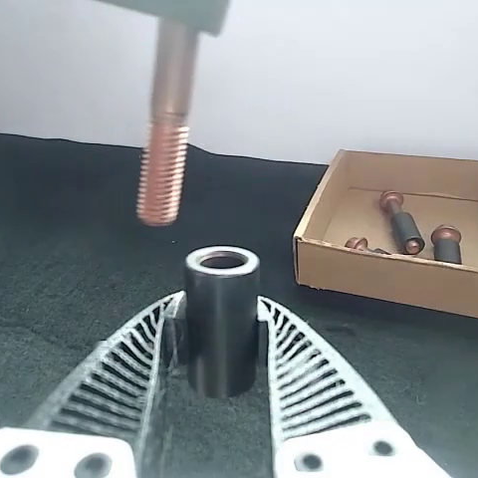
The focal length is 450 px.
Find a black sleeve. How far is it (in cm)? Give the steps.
Location: (221, 319)
Edge pixels: (222, 246), (222, 396)
Size in the image = 396 − 246 = 150 px
Actual size ≈ 4.1 cm
Depth = focal length × actual size ÷ size in the image = 450 × 4.1 ÷ 150 = 12.3 cm
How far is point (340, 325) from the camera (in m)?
0.298
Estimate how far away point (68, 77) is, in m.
0.529
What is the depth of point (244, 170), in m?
0.486
